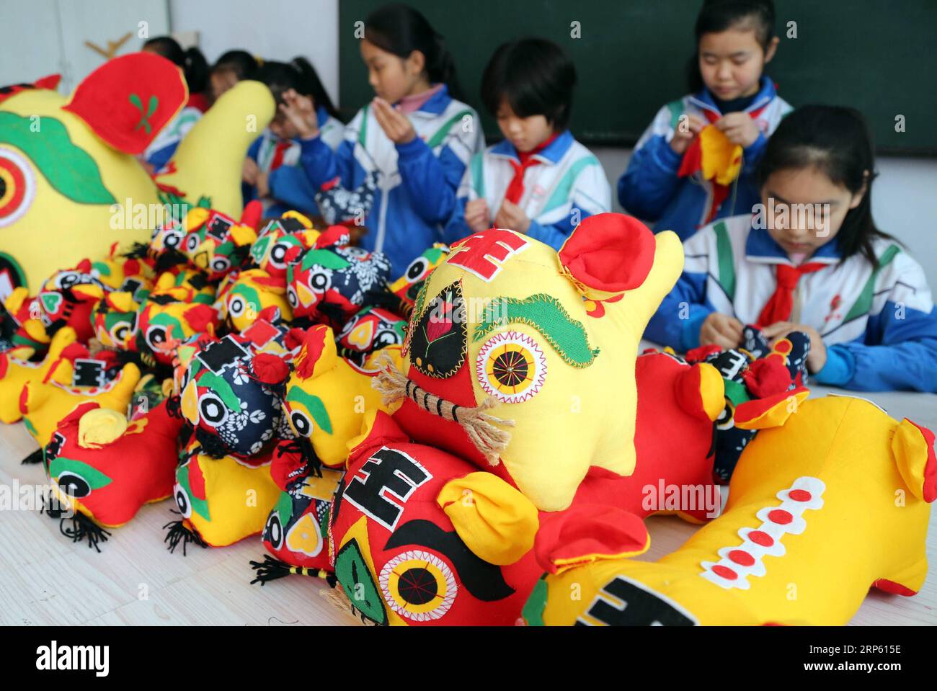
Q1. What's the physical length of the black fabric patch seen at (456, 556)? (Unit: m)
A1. 0.12

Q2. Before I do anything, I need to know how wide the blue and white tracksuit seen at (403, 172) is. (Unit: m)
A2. 0.36

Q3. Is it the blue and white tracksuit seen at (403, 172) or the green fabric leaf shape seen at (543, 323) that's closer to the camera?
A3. green fabric leaf shape

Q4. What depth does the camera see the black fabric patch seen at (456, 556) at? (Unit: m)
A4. 0.89

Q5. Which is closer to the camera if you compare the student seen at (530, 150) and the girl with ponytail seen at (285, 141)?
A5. student

